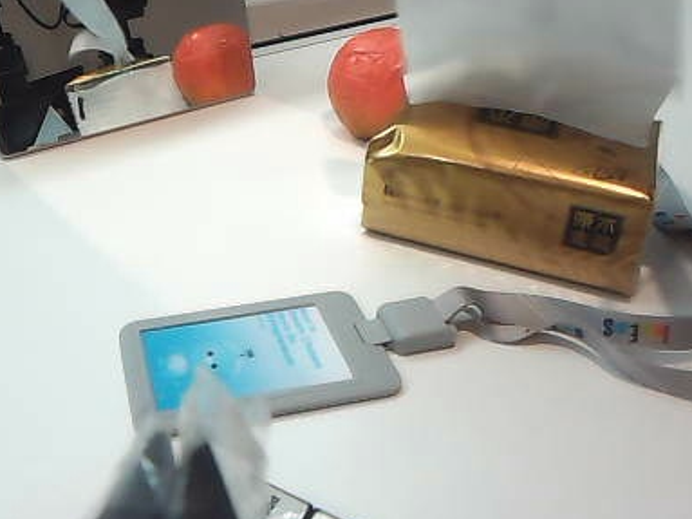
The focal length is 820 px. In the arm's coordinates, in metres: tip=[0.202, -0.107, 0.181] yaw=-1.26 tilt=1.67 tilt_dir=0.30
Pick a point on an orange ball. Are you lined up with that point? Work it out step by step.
Orange ball: pixel (367, 82)
Going straight down, the gripper lands: below the picture
Gap right in the picture ≈ 0.074 m
Gap up in the picture ≈ 0.409 m
Picture right, in the arm's axes = (cos(yaw), sin(yaw)) = (cos(-1.26), sin(-1.26)) = (0.306, -0.952)
Picture up, in the arm's axes = (-sin(yaw), cos(yaw)) = (0.952, 0.306)
Move = gap right × picture right + gap up × picture up = 0.074 × (0.306, -0.952) + 0.409 × (0.952, 0.306) = (0.412, 0.055) m
Target = tip + move = (0.202, -0.107) + (0.412, 0.055) = (0.614, -0.052) m
Distance to move = √(0.412² + 0.055²) = 0.416 m
Lined up (within 0.02 m)? 0.416 ≥ 0.02, so no
